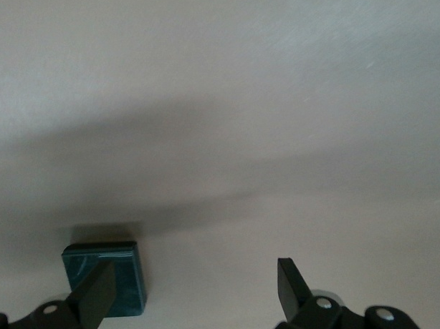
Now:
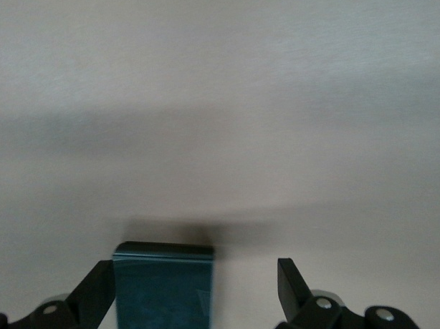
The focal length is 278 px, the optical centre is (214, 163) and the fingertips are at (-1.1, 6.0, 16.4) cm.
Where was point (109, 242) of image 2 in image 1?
[58, 245]
